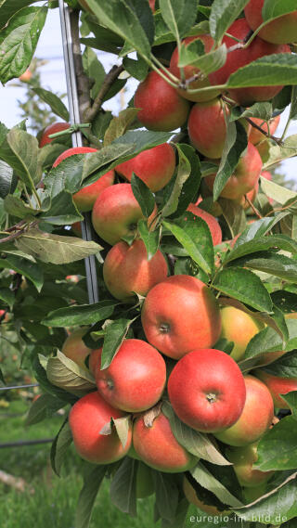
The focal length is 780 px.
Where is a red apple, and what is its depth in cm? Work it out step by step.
Position in the image: (245, 59)
Edge pixels: (244, 19), (248, 105)
Span in the image = sqrt((248 - 244)^2 + (105 - 19)^2) = 86 px
Real span ≈ 8.2 cm
Depth = focal length * real span / span in the image = 780 * 8.2 / 86 = 74.4 cm
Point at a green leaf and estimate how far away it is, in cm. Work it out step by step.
Position in the image: (55, 247)
Edge pixels: (15, 241), (97, 251)
Span in the image = sqrt((97 - 15)^2 + (251 - 241)^2) = 83 px
Real span ≈ 8.0 cm
Depth = focal length * real span / span in the image = 780 * 8.0 / 83 = 75.2 cm
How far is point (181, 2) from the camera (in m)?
0.644
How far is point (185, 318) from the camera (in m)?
0.721
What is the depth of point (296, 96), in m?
0.805
